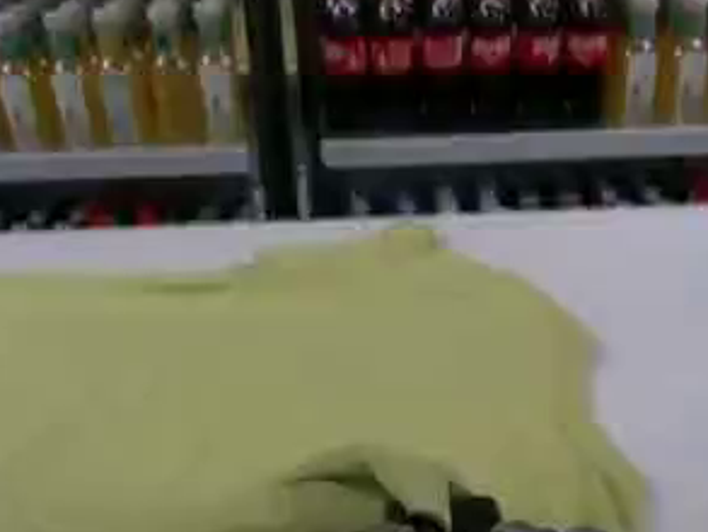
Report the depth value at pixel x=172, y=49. 122.3 centimeters, roughly.
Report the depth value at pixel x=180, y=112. 124.7 centimeters, roughly.
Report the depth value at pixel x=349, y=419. 44.8 centimeters, roughly.
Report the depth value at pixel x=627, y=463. 39.9 centimeters, roughly.
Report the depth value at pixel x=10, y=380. 50.9 centimeters, roughly.
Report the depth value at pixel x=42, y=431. 45.2 centimeters, roughly.
